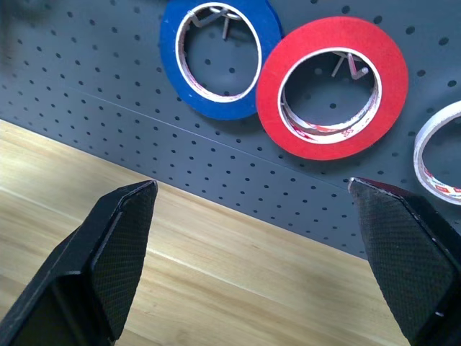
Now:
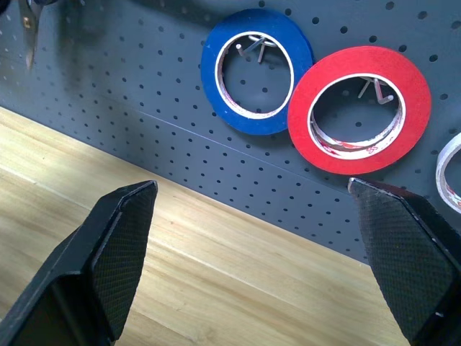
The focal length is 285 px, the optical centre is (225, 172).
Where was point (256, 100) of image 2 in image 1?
[223, 82]
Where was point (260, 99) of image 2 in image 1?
[227, 80]
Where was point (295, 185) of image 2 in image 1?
[269, 173]
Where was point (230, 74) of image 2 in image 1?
[193, 53]
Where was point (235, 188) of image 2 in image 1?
[207, 178]
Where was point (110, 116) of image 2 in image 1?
[66, 104]
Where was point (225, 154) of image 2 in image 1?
[193, 142]
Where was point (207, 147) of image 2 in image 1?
[174, 135]
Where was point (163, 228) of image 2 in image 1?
hidden
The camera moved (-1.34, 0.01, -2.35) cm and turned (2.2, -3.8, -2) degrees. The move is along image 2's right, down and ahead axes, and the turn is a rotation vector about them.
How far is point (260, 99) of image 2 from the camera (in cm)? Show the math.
In image 1: (227, 80)
Lens distortion: small
Corrected for the turn = (227, 80) rotated by (-2.2, 3.8, 2) degrees = (249, 92)
Disparity in x = 249 - 260 = -11 px
Pixels from centre = 249 - 225 = 24 px
Depth = (focal length * move right - pixels from centre * move ahead) / disparity = (285 * (-1.34) - 24 * (-2.35)) / (-11) = (-381.9 - (-56.4)) / (-11) = -325.5 / (-11) = 29.6 cm
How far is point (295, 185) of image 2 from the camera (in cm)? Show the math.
In image 1: (269, 173)
Lens distortion: small
Corrected for the turn = (269, 173) rotated by (-2.2, 3.8, 2) degrees = (288, 186)
Disparity in x = 288 - 295 = -7 px, too small to triangulate
Depth ~ 35.7 cm
